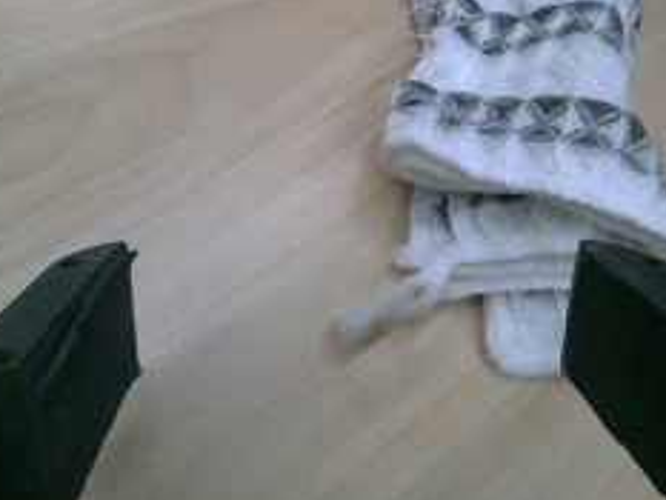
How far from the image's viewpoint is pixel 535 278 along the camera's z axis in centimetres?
14.5

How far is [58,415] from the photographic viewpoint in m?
0.07

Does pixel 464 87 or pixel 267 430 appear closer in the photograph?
pixel 267 430

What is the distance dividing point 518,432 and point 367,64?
4.18 inches

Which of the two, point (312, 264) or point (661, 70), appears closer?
point (312, 264)

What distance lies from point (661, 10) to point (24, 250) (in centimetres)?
22.6

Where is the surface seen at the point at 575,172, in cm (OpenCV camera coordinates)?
(5.1, -1.6, 13.4)

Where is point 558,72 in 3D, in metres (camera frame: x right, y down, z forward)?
(0.053, -0.042, 0.151)

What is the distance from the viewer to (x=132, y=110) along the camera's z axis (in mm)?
152

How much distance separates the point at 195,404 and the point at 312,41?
10.7 centimetres

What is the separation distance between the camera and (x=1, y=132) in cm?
13.9

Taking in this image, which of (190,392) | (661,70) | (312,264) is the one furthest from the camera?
(661,70)

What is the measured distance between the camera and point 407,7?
7.63 inches

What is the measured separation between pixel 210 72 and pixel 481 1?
7.6 centimetres

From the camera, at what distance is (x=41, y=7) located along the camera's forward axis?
156 millimetres

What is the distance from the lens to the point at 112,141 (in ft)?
0.48

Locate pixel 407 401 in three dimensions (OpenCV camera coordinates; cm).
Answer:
(1.6, 3.4, 14.1)

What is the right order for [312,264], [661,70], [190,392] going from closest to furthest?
1. [190,392]
2. [312,264]
3. [661,70]

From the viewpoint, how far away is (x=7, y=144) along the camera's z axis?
5.45 inches

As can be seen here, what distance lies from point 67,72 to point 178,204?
4.6 centimetres

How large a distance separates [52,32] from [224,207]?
65mm

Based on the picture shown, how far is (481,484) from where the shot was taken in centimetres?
13.8
